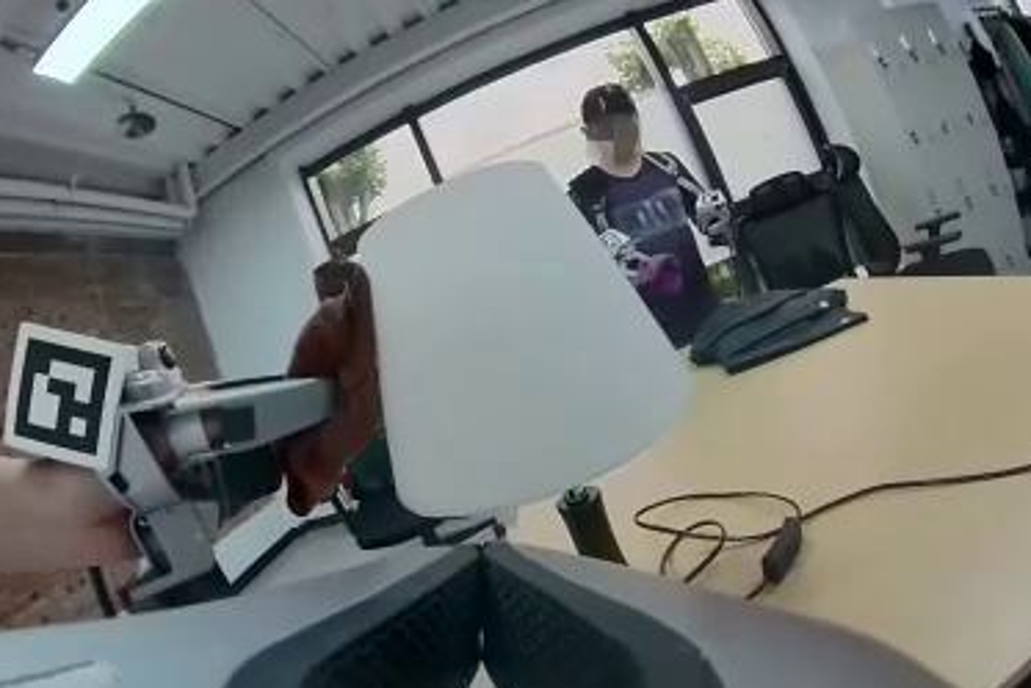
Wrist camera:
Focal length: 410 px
Quick check: width of the shade @ (526, 368) (centimeters)? Tell me briefly.
Measured across, the shade @ (526, 368) comes to 15.2cm.
hey which is further back, the cloth @ (338, 349) or the shade @ (526, 368)
Answer in a sentence.
Given the cloth @ (338, 349) and the shade @ (526, 368), the farther one from the lens is the cloth.
